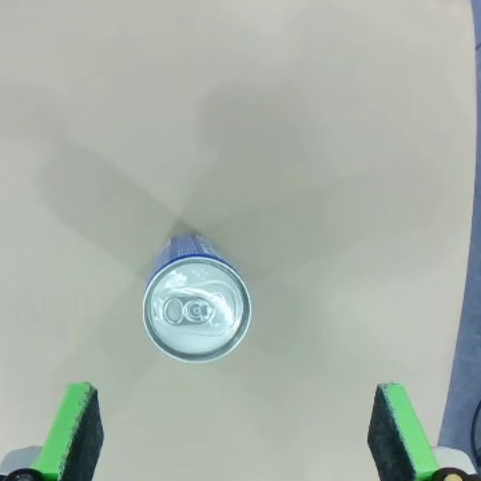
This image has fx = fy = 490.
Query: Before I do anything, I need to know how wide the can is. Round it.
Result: approx. 6cm
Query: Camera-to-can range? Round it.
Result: approx. 23cm
